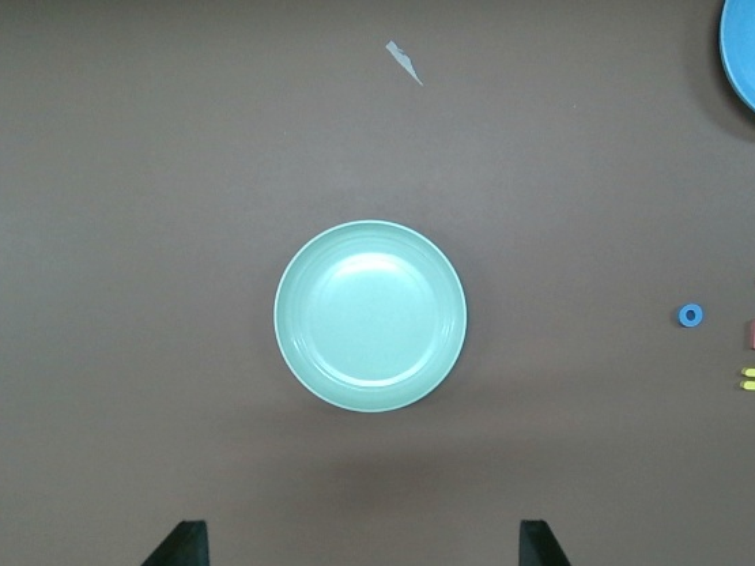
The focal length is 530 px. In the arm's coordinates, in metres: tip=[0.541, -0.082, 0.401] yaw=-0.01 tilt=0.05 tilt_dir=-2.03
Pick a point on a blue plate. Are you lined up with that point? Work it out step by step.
Blue plate: at (369, 306)
Going straight down, the gripper lands at: (397, 341)
Gap right in the image: about -0.028 m
Gap up in the image: about 0.037 m
Image right, in the arm's axes = (cos(yaw), sin(yaw)) = (cos(-0.01), sin(-0.01)) = (1.000, -0.010)
Image up, in the arm's axes = (-sin(yaw), cos(yaw)) = (0.010, 1.000)
Move = gap right * image right + gap up * image up = -0.028 * (1.000, -0.010) + 0.037 * (0.010, 1.000) = (-0.028, 0.037) m
Goal = tip + move = (0.541, -0.082) + (-0.028, 0.037) = (0.513, -0.045) m
Length of the move = sqrt((-0.028)^2 + 0.037^2) = 0.046 m
Lined up (within 0.02 m)? 0.046 >= 0.02, so no
